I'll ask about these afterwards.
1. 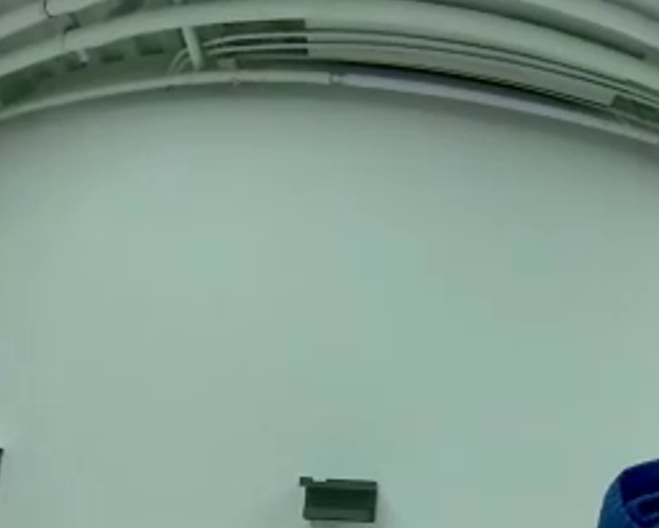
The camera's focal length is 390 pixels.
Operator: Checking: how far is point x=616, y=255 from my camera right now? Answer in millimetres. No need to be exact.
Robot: approx. 1114 mm
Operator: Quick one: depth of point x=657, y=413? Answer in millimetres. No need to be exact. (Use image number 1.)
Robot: approx. 792 mm
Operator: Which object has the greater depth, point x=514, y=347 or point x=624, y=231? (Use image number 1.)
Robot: point x=624, y=231
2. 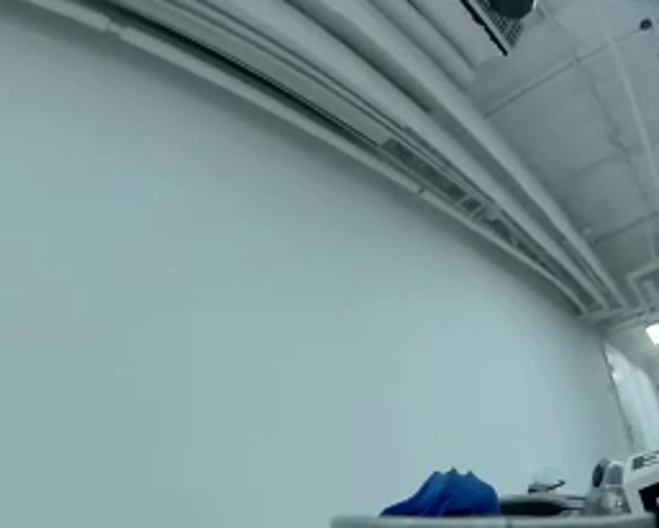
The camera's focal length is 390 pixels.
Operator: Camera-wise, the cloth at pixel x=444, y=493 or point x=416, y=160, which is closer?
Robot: the cloth at pixel x=444, y=493
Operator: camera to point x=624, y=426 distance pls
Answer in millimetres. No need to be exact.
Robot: approx. 2912 mm
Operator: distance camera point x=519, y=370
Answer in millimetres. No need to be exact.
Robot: approx. 1882 mm
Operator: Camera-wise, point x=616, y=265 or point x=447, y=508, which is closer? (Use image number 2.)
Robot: point x=447, y=508
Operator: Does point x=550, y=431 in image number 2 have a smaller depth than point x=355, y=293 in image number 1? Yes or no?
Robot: no
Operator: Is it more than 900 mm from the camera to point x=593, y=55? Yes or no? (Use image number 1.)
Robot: yes
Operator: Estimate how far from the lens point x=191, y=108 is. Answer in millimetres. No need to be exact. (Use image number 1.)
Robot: approx. 1674 mm
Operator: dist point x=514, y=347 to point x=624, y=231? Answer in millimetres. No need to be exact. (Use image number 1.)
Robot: approx. 683 mm
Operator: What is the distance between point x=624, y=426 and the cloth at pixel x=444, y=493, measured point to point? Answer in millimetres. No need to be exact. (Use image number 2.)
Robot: approx. 4188 mm
